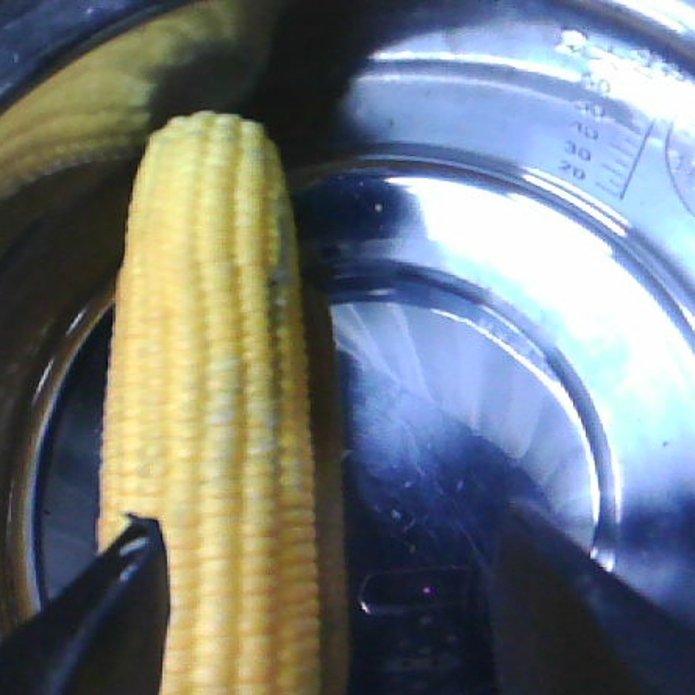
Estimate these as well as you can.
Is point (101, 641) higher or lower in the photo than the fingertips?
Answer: lower
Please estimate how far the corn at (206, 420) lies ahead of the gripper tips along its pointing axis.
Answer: 37mm
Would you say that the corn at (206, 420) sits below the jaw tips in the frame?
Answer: no
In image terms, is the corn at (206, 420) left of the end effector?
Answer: yes
